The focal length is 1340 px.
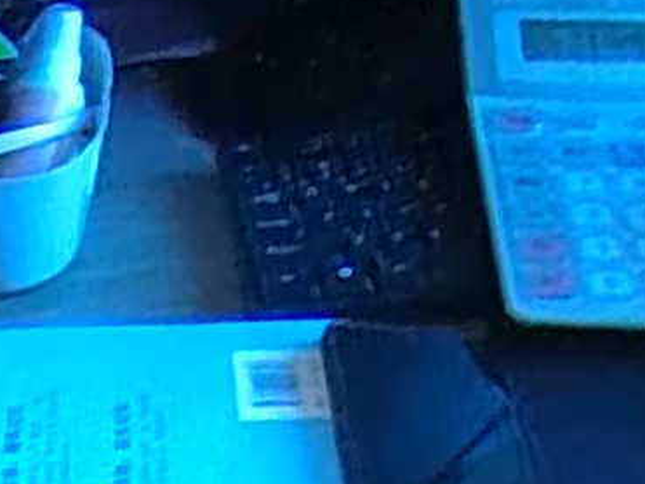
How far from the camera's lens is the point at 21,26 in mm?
580

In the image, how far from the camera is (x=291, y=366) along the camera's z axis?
0.544 meters

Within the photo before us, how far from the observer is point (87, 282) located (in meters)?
0.596

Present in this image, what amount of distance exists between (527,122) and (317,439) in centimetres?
20.2

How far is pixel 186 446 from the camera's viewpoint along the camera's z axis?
50.9 cm

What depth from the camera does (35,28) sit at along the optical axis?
583 millimetres

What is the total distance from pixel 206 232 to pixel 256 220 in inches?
0.95

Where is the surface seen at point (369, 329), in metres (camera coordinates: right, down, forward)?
(0.019, 0.037, 0.564)

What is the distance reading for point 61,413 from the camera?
1.688 feet

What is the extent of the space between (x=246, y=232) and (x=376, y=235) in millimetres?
58

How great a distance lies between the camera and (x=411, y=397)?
53.9 centimetres

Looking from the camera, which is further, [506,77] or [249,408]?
[506,77]

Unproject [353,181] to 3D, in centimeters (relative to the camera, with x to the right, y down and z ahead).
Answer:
(1.5, -2.8, 63.0)

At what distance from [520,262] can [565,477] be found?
103 millimetres

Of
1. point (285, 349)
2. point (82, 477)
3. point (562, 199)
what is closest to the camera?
point (82, 477)

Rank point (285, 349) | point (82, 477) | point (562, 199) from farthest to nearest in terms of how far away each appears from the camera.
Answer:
point (562, 199)
point (285, 349)
point (82, 477)

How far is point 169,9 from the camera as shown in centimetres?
69.4

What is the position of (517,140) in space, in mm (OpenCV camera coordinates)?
(90, -47, 629)

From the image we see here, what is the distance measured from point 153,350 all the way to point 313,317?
7.0 cm

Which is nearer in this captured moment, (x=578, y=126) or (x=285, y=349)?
(x=285, y=349)

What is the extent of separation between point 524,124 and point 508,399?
0.491 ft

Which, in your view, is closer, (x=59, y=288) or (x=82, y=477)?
(x=82, y=477)

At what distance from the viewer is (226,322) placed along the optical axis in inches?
22.01
